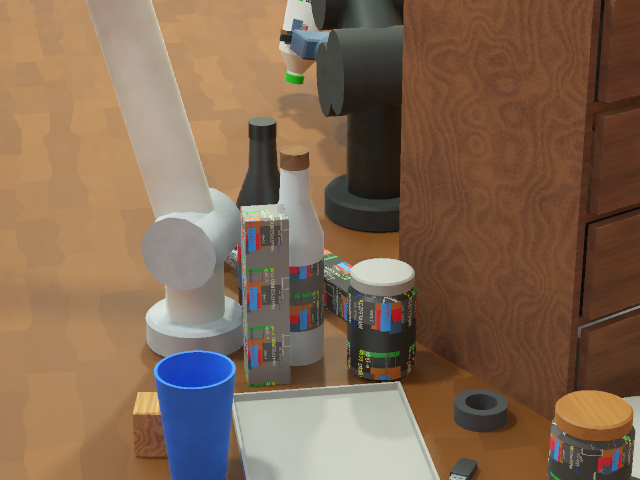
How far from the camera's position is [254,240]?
1.550 meters

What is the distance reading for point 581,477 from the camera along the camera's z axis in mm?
1293

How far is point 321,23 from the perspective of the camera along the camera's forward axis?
2.019 metres

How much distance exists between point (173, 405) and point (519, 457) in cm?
33.7

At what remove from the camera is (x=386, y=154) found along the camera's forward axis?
6.469 feet

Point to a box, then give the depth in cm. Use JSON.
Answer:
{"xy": [265, 294], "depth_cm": 157.5}

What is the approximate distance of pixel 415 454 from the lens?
1.485 meters

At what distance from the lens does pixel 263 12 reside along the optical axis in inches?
116.78

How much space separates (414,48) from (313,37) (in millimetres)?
785

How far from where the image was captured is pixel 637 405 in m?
1.517

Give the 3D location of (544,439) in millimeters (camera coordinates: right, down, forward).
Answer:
(217, 193, 1516)

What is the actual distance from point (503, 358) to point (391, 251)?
37.3 cm

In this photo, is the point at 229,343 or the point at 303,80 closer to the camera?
the point at 229,343

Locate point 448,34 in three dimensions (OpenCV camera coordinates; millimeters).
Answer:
(126, -202, 1540)

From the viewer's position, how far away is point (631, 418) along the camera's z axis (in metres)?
1.291

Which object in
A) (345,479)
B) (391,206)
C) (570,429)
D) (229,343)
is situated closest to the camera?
(570,429)

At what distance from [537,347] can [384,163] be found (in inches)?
19.66

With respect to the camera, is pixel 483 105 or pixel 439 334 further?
pixel 439 334
